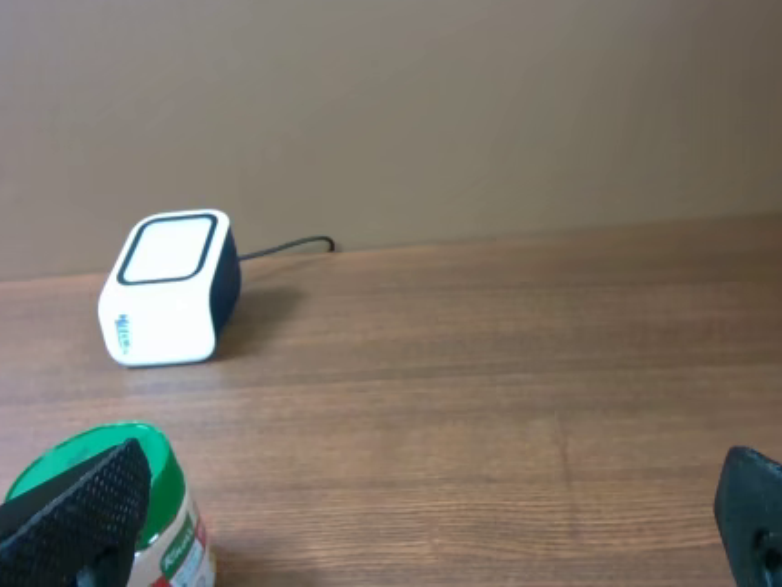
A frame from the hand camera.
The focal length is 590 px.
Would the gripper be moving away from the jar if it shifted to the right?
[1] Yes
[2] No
1
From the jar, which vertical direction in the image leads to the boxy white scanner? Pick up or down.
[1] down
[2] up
2
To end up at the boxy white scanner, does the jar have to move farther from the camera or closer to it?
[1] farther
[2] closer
1
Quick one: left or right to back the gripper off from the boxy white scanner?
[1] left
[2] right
2
